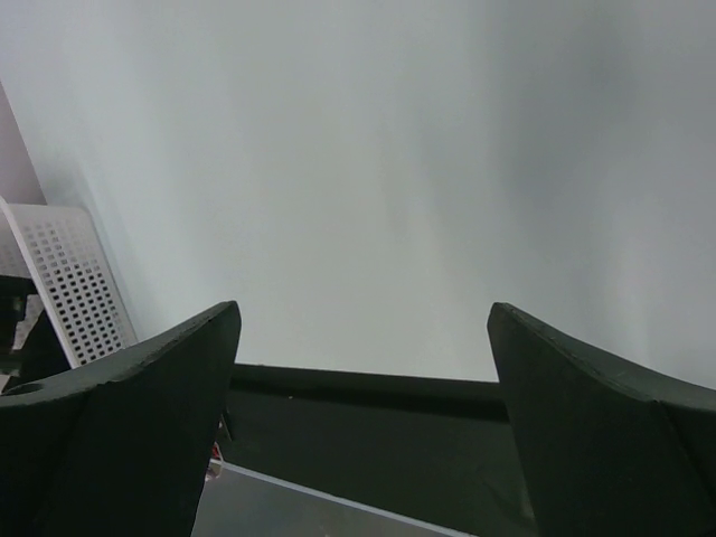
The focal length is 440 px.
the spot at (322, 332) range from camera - 42.2 centimetres
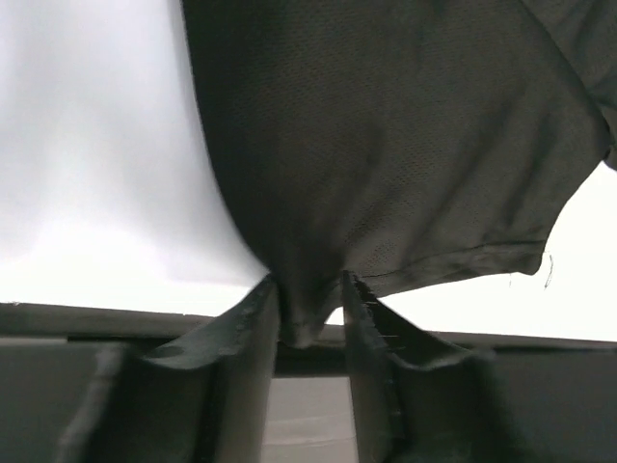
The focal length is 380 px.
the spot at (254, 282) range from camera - 14.3 centimetres
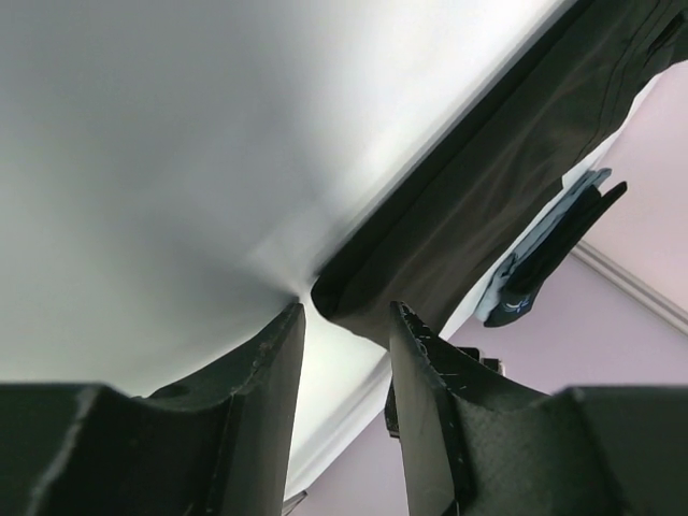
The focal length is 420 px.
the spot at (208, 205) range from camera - 8.5 centimetres
